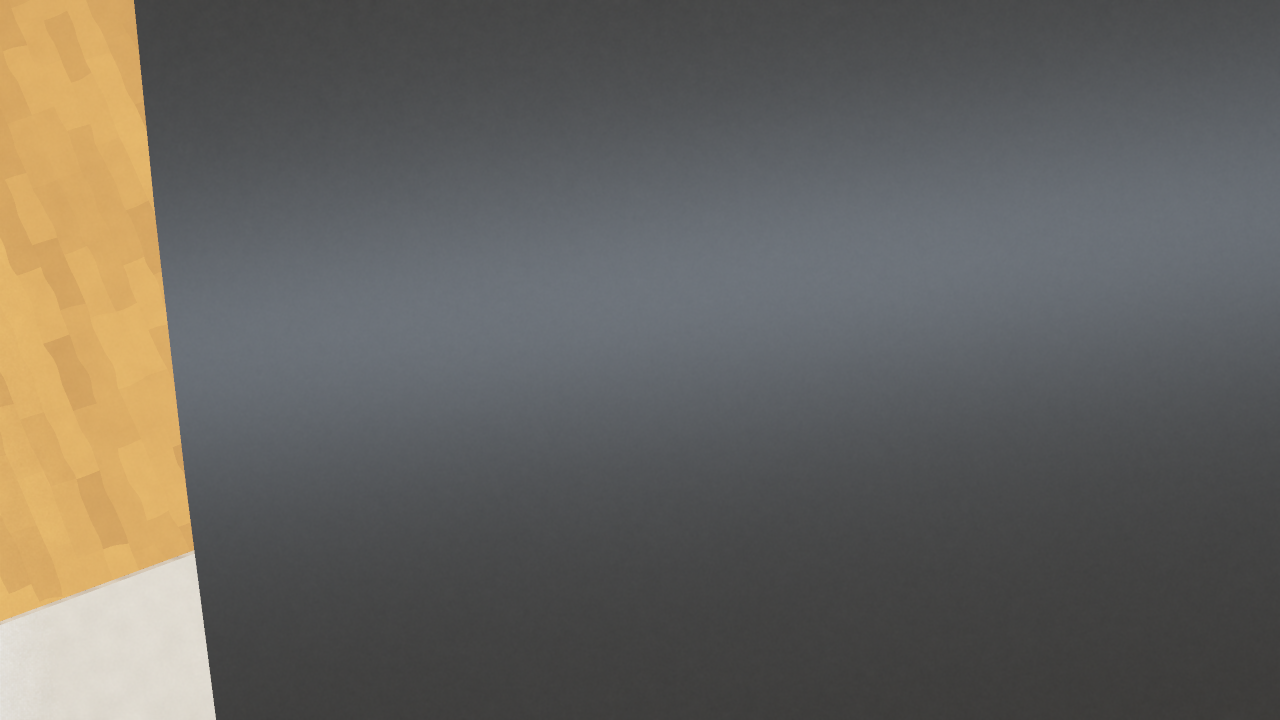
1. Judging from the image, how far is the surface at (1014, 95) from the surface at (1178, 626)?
49 millimetres
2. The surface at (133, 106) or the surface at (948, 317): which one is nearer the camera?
the surface at (948, 317)
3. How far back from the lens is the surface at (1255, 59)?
387 millimetres
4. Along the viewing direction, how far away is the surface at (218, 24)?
388 millimetres
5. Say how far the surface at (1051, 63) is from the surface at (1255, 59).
18 millimetres
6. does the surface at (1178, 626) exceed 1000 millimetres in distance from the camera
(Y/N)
N
